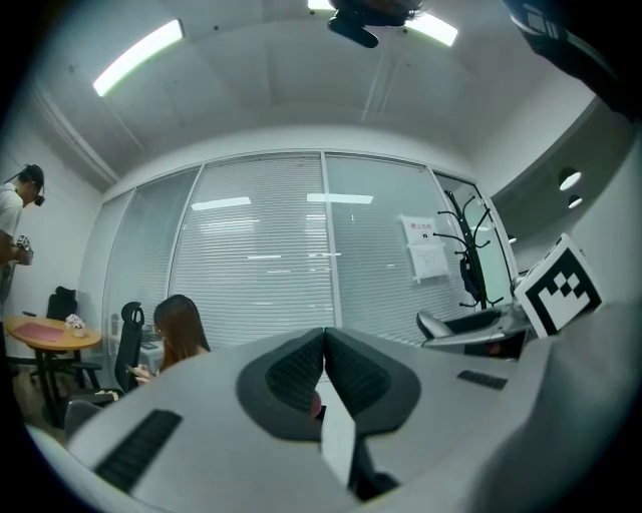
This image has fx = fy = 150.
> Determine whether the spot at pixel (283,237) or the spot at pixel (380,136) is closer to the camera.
the spot at pixel (283,237)
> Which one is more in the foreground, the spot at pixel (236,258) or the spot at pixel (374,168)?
the spot at pixel (236,258)
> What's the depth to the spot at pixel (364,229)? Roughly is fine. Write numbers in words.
thirty-seven inches
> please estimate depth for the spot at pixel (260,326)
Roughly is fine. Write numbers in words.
twenty-nine inches
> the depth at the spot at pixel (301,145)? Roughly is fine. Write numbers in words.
forty-five inches
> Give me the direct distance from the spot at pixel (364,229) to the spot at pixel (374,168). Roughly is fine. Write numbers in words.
twenty-four inches
